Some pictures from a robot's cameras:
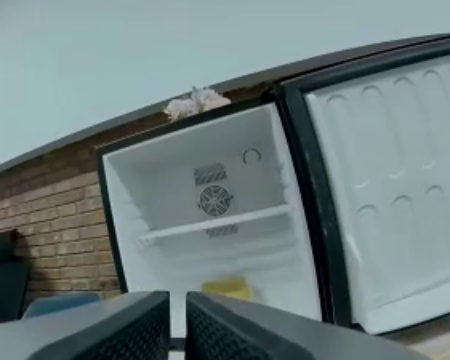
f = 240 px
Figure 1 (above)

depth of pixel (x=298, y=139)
About 39.9 cm.

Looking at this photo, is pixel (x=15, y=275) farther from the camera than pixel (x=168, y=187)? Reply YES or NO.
YES.

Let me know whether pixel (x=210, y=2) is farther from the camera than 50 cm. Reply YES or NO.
YES.

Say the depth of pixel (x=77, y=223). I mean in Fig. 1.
About 99.1 cm.

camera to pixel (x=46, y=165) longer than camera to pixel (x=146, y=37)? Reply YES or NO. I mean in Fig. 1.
YES.

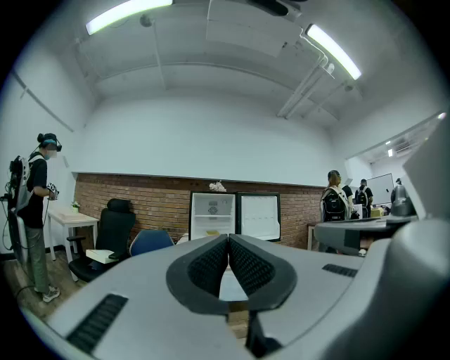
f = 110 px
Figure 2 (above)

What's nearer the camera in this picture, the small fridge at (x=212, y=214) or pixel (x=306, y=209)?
The small fridge at (x=212, y=214).

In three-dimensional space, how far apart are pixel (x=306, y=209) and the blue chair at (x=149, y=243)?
About 241.3 cm.

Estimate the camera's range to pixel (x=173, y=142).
About 131.6 cm.

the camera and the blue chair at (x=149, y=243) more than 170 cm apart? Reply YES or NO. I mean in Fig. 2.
NO.

